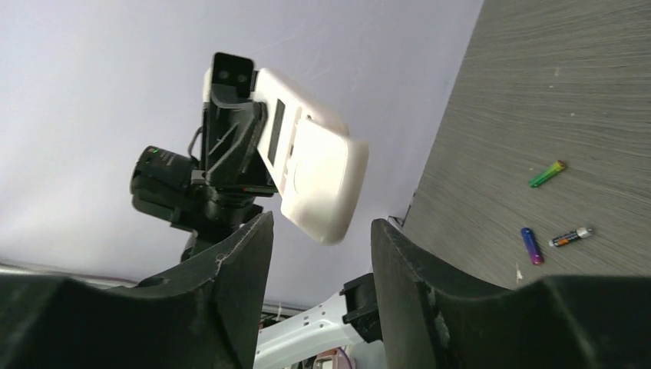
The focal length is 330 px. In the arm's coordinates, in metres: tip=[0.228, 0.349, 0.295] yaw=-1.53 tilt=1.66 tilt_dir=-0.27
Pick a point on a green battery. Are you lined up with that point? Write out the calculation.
Green battery: pixel (559, 165)
Spot straight below the gripper: (320, 223)
Error right in the picture ≈ 0.004 m
Error up in the picture ≈ 0.194 m
Picture right, in the arm's axes = (cos(yaw), sin(yaw)) = (cos(-1.53), sin(-1.53)) = (0.041, -0.999)
Picture up, in the arm's axes = (-sin(yaw), cos(yaw)) = (0.999, 0.041)
Move = error right × picture right + error up × picture up = 0.004 × (0.041, -0.999) + 0.194 × (0.999, 0.041) = (0.194, 0.004) m
New position = tip + move = (0.228, 0.349) + (0.194, 0.004) = (0.422, 0.353) m
Distance to move = √(0.194² + 0.004²) = 0.194 m
Lined up (within 0.02 m)? 0.194 ≥ 0.02, so no
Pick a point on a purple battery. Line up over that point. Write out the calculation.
Purple battery: pixel (527, 234)
Spot straight below the gripper: (320, 223)
Error right in the picture ≈ -0.075 m (measured parallel to the ground, though from here the point appears right of the landing spot)
Error up in the picture ≈ 0.171 m (measured parallel to the ground, though from here the point appears below the landing spot)
Picture right, in the arm's axes = (cos(yaw), sin(yaw)) = (cos(-1.53), sin(-1.53)) = (0.041, -0.999)
Picture up, in the arm's axes = (-sin(yaw), cos(yaw)) = (0.999, 0.041)
Move = error right × picture right + error up × picture up = -0.075 × (0.041, -0.999) + 0.171 × (0.999, 0.041) = (0.168, 0.082) m
New position = tip + move = (0.228, 0.349) + (0.168, 0.082) = (0.396, 0.431) m
Distance to move = √(0.168² + 0.082²) = 0.187 m
Lined up to begin with (within 0.02 m)? 0.187 ≥ 0.02, so no
